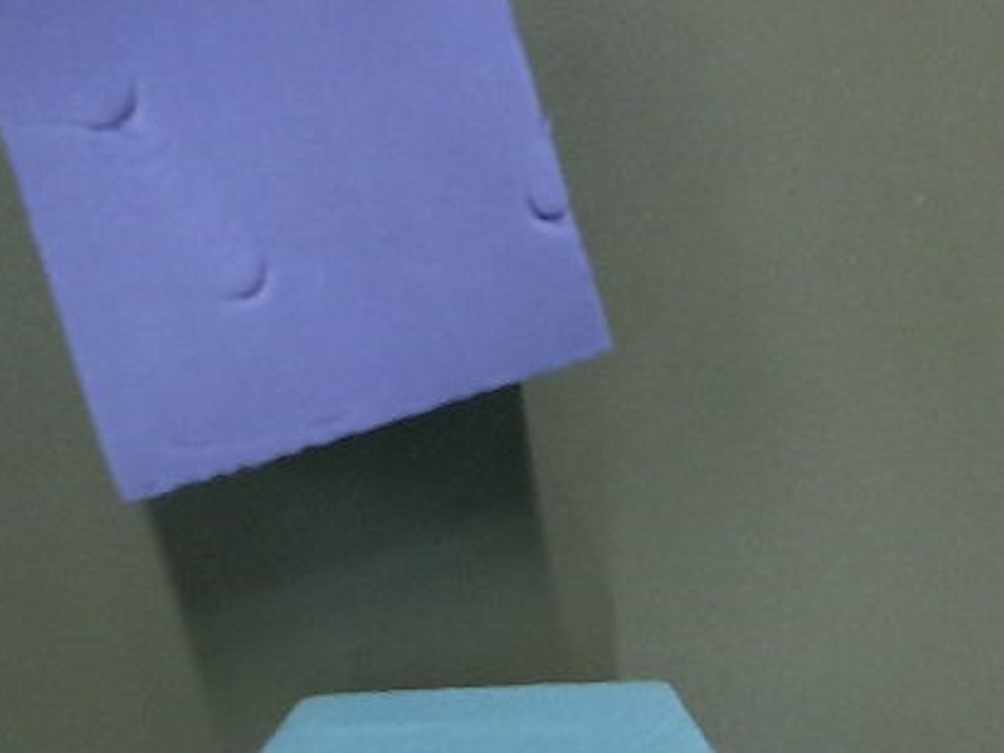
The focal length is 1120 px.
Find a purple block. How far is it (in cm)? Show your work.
Pixel: (276, 130)
Opposite edges: (43, 252), (536, 104)
Apparent size = √((536 − 43)² + (252 − 104)²) = 515 px
Real size ≈ 5.9 cm
Depth = focal length × real size ÷ apparent size = 1120 × 5.9 ÷ 515 = 12.8 cm
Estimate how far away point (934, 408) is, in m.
0.20
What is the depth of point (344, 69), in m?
0.13
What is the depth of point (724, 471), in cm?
19.9
